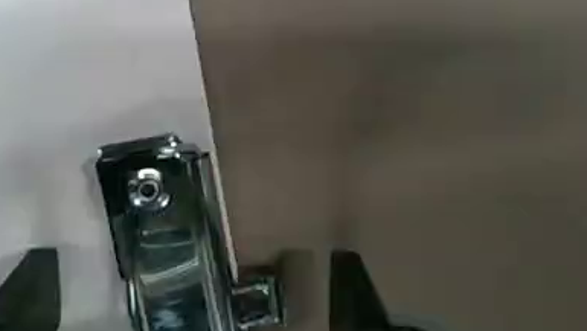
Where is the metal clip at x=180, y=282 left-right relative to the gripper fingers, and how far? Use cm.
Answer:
About 0.3cm to the left, I think.
